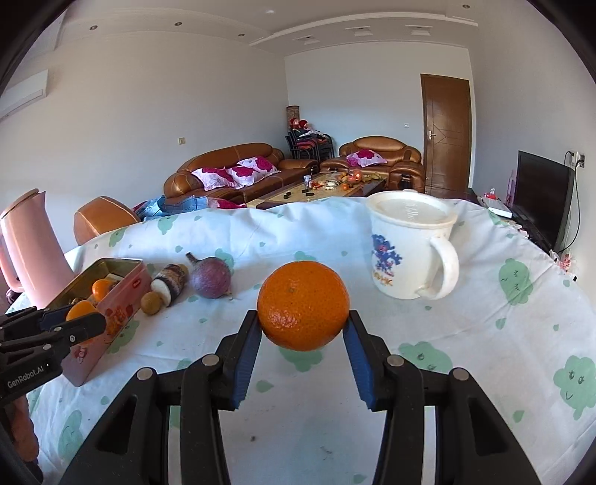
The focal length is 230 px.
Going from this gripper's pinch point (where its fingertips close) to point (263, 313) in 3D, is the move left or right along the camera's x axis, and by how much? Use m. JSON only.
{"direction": "left", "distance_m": 0.019}

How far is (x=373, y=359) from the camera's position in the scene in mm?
76

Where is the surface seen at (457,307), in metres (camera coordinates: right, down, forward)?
(0.171, 0.056, 0.203)

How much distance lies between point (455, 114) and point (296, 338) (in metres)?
4.459

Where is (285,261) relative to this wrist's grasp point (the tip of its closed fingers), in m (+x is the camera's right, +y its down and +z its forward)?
(-0.022, -0.030, 0.186)

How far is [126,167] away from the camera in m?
1.844

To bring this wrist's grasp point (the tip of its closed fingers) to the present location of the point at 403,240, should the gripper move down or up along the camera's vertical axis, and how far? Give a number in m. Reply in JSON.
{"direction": "up", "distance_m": 0.051}

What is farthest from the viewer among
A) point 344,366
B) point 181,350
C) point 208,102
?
point 208,102

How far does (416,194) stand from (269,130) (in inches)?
161.87

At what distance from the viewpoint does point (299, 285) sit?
10.6cm

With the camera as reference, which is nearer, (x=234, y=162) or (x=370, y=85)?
(x=234, y=162)

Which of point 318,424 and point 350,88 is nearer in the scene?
point 318,424

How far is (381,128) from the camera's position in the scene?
3411 mm

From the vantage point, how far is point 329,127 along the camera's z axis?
150.88 inches

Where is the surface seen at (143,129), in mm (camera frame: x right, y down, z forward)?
(-1815, -1471, 1867)

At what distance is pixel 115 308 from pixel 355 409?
0.284 metres

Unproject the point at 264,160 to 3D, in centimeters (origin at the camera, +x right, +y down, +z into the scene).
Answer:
(-50.6, -135.2, 301.1)

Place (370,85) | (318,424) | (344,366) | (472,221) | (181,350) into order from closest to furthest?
(318,424) → (344,366) → (181,350) → (472,221) → (370,85)

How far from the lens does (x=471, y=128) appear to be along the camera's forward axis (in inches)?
104.05

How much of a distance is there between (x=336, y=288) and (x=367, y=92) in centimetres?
441.3

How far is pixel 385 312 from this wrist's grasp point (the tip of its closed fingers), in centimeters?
12.8

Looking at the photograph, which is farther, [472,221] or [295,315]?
[472,221]

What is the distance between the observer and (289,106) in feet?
12.900

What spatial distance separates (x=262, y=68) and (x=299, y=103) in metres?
1.084

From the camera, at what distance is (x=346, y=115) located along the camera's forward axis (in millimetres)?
3570

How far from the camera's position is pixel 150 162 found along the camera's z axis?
210.0cm

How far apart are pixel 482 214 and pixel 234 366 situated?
1.267 feet
